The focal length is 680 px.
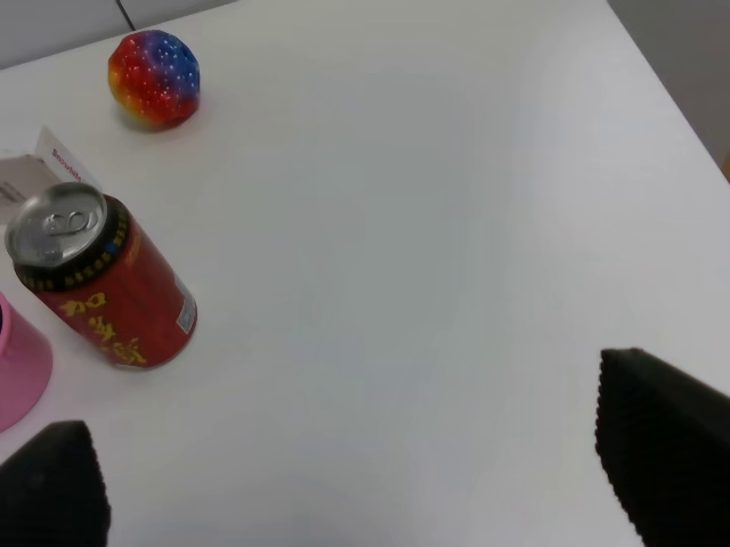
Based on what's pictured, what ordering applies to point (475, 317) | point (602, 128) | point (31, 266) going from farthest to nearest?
point (602, 128), point (475, 317), point (31, 266)

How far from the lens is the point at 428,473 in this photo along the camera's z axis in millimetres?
338

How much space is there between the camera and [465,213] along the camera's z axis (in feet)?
1.437

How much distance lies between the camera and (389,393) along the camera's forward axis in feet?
1.207

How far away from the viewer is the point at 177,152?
52.3 centimetres

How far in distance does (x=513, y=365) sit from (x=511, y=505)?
0.246 feet

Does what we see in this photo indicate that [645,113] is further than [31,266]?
Yes

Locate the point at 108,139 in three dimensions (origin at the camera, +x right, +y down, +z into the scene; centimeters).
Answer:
(-20.0, -10.9, 54.7)

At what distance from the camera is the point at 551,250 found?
40.9 centimetres

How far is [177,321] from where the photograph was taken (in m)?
0.393

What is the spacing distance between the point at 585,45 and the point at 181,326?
36.2cm

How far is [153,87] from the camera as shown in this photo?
1.645 ft

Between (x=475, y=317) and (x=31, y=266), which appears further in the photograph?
(x=475, y=317)

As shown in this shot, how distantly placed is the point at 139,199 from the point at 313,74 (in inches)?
6.79

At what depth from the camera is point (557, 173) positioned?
44.7 centimetres

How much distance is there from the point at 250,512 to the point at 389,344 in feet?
0.376

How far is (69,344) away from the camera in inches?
16.74

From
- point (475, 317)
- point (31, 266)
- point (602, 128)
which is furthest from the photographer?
point (602, 128)

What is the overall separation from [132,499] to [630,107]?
396 mm

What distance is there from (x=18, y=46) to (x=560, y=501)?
0.596 m

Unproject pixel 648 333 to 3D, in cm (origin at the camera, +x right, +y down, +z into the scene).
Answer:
(15.1, 2.9, 36.5)

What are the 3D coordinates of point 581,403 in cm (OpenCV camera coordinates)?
(11.0, 6.3, 34.7)

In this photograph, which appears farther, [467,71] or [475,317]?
[467,71]
